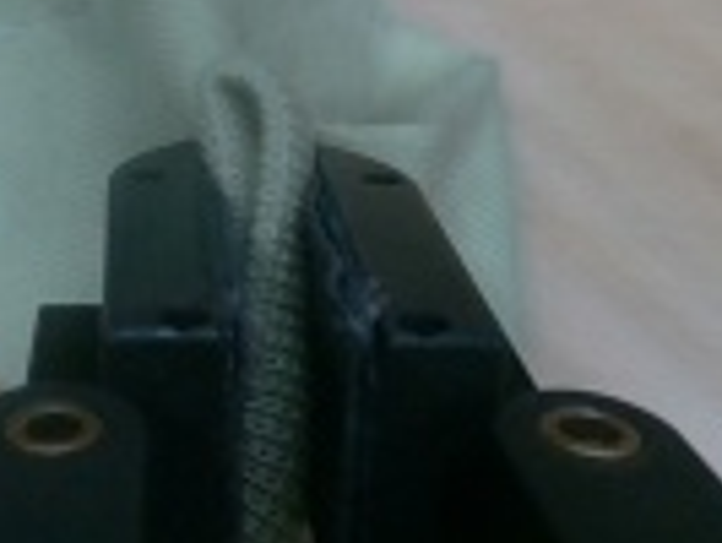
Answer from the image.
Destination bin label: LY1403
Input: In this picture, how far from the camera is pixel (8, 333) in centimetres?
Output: 9.2 centimetres.
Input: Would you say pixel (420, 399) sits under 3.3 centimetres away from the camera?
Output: No.
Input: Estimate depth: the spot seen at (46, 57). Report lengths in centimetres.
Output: 9.7 centimetres.
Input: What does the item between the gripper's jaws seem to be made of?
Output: It seems to be made of a woven or knitted fabric.
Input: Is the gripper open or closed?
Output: The gripper is closed on a fold of material.
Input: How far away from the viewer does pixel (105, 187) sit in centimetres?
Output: 9.5 centimetres.
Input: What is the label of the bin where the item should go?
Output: The item should go in the bin labelled LY1403.
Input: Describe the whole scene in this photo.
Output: A dark gripper with two jaws is pinching a folded piece of pale, greenish-grey textured material. More pale green material lies behind it, next to a pinkish, light-coloured surface on the right. The picture is dim and somewhat blurry.
